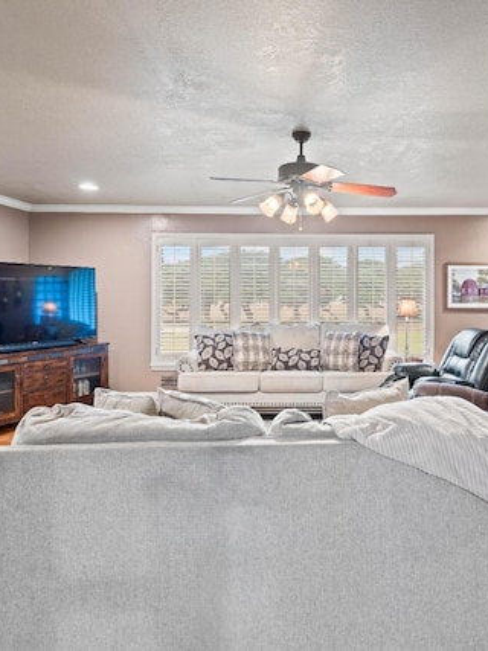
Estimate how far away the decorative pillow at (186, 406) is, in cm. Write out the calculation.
Edge pixels: (156, 393), (223, 407)
Physical span ≈ 27.6 cm
Apparent span = √((223 − 156)² + (407 − 393)²) = 68 px
Focal length ≈ 530 px
Depth = focal length × physical span / apparent span = 530 × 27.6 / 68 = 215.1 cm
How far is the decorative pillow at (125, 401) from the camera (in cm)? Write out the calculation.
Edge pixels: (93, 398), (157, 404)
Physical span ≈ 26.5 cm
Apparent span = √((157 − 93)² + (404 − 398)²) = 64 px
Depth = focal length × physical span / apparent span = 530 × 26.5 / 64 = 219.5 cm
